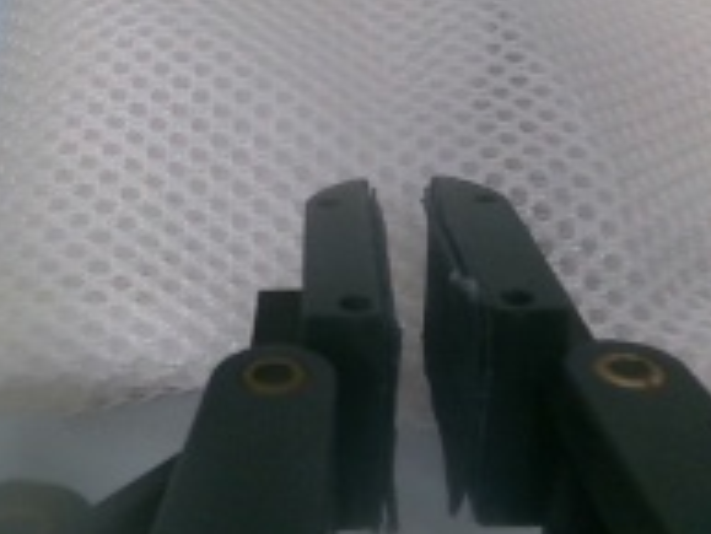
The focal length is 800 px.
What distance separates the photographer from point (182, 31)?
14.0cm

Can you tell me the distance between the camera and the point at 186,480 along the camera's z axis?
0.193 feet

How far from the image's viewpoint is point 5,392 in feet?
0.32

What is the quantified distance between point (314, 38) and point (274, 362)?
3.49 inches

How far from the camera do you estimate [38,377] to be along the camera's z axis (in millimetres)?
98

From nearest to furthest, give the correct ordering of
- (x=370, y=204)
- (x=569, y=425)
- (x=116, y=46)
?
1. (x=569, y=425)
2. (x=370, y=204)
3. (x=116, y=46)

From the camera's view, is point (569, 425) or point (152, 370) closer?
point (569, 425)

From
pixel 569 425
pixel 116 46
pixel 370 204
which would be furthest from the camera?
pixel 116 46

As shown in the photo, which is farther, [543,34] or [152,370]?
[543,34]

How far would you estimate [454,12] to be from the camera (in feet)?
0.49

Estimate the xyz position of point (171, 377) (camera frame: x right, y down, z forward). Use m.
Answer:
(-0.023, 0.014, 0.101)

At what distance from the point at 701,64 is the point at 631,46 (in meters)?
0.01

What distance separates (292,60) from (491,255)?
0.07 meters

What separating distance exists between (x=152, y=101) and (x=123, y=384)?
0.05m

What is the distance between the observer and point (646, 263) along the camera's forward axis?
11.5 centimetres

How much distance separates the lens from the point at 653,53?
0.15m

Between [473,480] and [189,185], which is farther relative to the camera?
[189,185]

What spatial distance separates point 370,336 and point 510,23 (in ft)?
0.31

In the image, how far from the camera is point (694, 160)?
0.436 feet

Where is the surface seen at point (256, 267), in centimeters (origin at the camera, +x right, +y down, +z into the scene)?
(-1.4, 0.0, 11.0)

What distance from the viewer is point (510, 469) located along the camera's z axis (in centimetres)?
7.8

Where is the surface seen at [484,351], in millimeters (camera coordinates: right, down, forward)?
(12, 8, 77)
